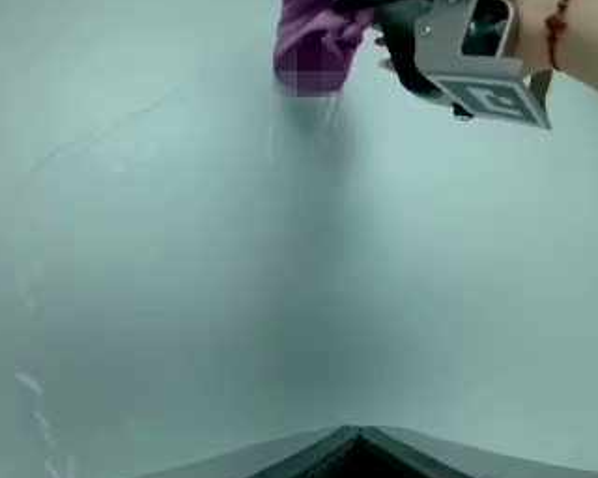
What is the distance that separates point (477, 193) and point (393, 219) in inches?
4.40

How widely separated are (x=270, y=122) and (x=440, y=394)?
28.3 centimetres

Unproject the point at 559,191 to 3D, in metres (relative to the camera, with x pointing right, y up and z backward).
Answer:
(0.356, 0.084, -0.298)

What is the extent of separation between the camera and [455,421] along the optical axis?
0.21 meters

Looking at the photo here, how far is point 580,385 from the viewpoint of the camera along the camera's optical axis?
0.819 feet

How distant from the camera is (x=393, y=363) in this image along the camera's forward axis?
0.21 m

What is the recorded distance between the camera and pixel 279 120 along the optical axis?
0.768ft

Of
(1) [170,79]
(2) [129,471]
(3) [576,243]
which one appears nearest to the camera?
(2) [129,471]

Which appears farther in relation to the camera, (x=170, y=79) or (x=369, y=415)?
(x=170, y=79)

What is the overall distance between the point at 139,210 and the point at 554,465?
58.1 cm

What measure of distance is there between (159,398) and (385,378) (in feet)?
0.58

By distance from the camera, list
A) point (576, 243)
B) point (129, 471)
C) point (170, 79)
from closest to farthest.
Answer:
point (129, 471)
point (170, 79)
point (576, 243)

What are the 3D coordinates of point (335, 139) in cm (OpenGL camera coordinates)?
(2.9, 8.6, -24.0)

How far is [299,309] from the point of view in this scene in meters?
0.21

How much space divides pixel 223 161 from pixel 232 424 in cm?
19.7

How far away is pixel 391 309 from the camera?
219mm

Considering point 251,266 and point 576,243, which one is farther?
point 576,243

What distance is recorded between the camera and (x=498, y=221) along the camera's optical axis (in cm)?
26.0

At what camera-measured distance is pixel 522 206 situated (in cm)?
27.4

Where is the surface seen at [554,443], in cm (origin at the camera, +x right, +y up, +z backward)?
(34.5, -27.2, -22.4)

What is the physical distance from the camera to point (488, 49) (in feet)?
0.33

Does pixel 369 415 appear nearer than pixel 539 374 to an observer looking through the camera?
Yes

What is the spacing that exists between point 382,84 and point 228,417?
32.3cm
